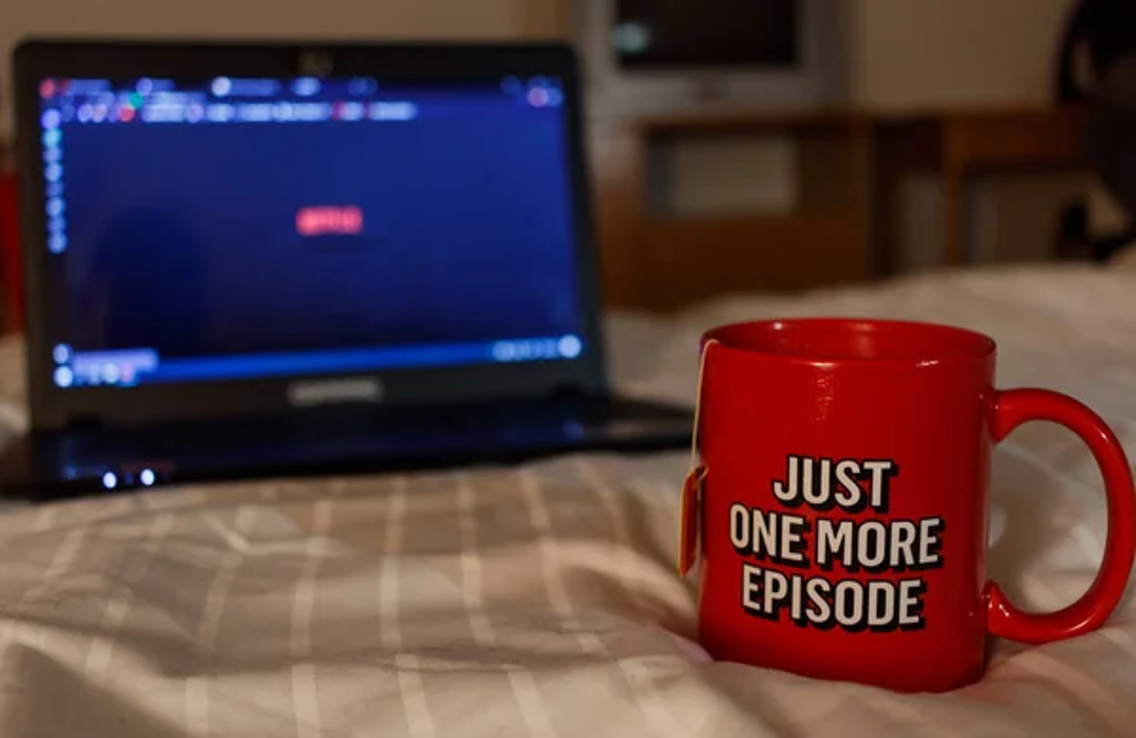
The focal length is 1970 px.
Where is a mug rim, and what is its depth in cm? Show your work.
Position in the image: (852, 324)
Endpoints: (705, 335), (996, 347)
Size in the image = √((996 - 705)² + (347 - 335)²) = 291 px
Real size ≈ 8.8 cm
Distance = focal length · real size / size in the image = 1970 · 8.8 / 291 = 59.6 cm
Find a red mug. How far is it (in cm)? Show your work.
Position in the image: (869, 502)
Endpoints: (699, 438), (1119, 597)
Size in the image = √((1119 - 699)² + (597 - 438)²) = 449 px
Real size ≈ 12.9 cm
Distance = focal length · real size / size in the image = 1970 · 12.9 / 449 = 56.6 cm
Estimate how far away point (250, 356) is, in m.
0.919
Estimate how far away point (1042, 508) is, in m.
0.684
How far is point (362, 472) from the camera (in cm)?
79.4
